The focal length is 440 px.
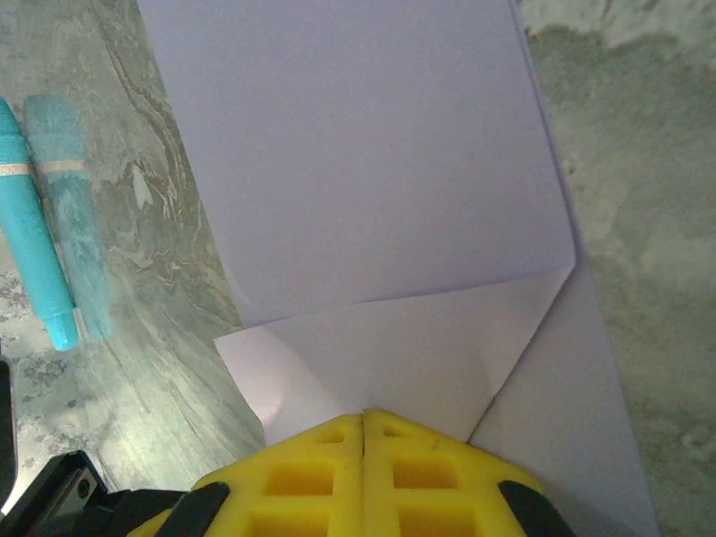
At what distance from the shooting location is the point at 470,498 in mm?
59

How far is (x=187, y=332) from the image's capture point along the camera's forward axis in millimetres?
178

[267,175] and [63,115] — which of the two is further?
[63,115]

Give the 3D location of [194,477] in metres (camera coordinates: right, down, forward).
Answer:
(-0.088, 0.111, 0.230)

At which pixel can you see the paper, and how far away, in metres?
(369, 168), 0.078 metres

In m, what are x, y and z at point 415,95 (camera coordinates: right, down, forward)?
(0.009, -0.026, 0.066)

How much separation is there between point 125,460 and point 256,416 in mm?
376

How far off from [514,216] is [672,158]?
19mm

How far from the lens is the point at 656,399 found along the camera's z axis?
0.051 meters

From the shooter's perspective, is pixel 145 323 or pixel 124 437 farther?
pixel 124 437

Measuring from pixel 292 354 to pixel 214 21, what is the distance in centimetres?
8.4

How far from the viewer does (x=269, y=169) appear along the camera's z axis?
0.102 m

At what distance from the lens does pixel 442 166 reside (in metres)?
0.066

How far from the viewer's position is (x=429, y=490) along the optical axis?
6.1 cm

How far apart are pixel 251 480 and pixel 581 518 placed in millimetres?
48

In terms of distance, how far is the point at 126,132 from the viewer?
0.570 feet

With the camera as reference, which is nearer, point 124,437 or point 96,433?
point 124,437

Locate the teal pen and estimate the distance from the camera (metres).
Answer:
(39, 229), 0.396 metres

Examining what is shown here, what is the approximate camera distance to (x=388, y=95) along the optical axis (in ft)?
0.230
